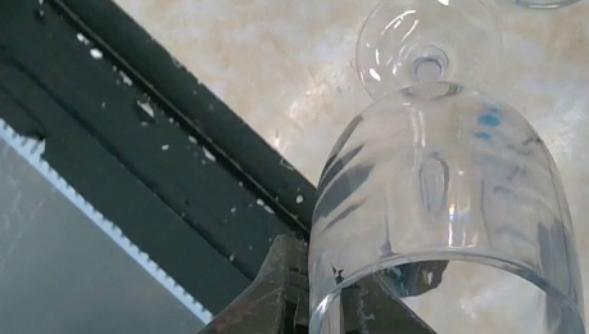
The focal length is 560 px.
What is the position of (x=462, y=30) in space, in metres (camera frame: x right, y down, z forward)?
(0.120, -0.097, 0.387)

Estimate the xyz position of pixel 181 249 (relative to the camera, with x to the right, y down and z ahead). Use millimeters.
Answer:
(-97, 72, 491)

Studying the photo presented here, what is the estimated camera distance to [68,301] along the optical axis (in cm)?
54.3

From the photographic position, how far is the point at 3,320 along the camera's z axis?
22.45 inches

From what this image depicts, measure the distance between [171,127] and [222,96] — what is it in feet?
0.175

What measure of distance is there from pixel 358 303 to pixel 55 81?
1.510ft

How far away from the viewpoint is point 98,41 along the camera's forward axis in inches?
19.23

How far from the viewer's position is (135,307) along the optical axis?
0.525 meters

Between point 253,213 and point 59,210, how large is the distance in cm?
18.5

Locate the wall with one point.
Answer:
(325,333)

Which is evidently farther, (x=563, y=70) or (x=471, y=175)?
(x=563, y=70)

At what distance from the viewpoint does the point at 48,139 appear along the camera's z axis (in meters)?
0.502

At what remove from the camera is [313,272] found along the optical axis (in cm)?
11.4

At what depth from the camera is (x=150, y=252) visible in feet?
1.642

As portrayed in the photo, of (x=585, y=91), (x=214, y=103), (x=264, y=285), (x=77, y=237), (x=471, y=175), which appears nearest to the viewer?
(x=264, y=285)

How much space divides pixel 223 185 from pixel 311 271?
0.362m

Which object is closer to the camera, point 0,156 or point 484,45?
point 484,45

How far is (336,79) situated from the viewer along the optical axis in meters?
0.423
